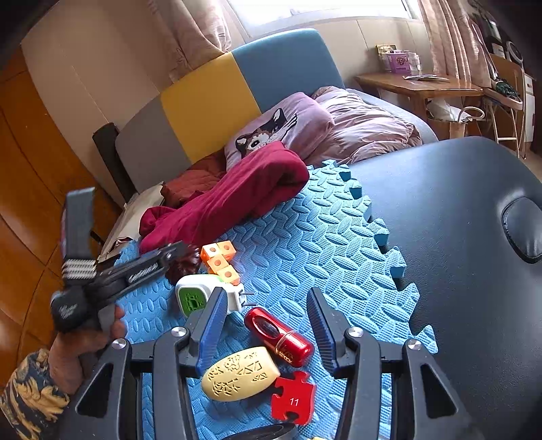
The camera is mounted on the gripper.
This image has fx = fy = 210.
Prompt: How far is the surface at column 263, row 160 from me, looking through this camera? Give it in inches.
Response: ~10.4 in.

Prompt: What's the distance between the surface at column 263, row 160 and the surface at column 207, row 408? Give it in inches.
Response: ~12.0 in.

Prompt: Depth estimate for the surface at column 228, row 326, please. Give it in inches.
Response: ~8.3 in.

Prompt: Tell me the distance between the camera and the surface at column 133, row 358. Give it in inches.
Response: ~2.3 in.

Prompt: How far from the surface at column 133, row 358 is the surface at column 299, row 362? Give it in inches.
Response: ~5.0 in.

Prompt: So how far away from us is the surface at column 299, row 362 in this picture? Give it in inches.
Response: ~5.6 in.

